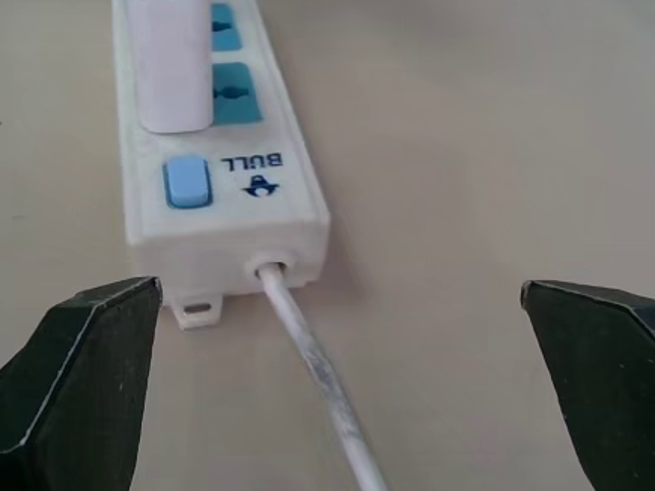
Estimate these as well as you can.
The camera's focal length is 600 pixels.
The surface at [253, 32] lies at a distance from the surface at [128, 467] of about 7.4 inches.
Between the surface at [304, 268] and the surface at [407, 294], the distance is 1.6 inches.
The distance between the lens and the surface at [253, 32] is 9.1 inches.
